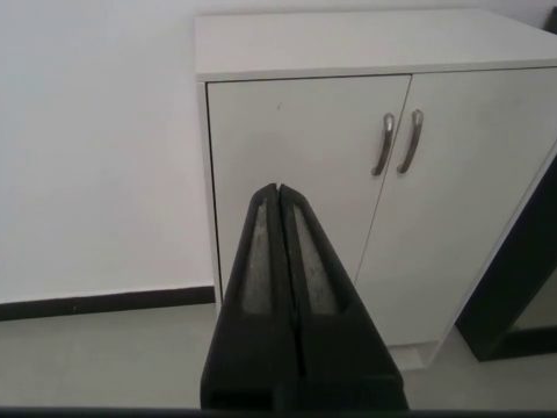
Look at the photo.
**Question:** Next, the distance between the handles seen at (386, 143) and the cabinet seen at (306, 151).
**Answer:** It comes to 9.9 centimetres.

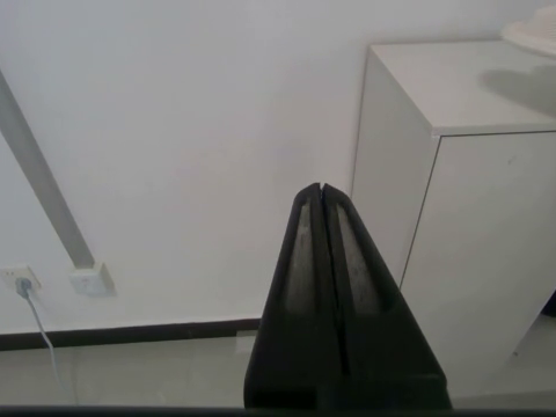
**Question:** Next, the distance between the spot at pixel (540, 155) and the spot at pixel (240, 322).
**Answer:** It comes to 75.1 centimetres.

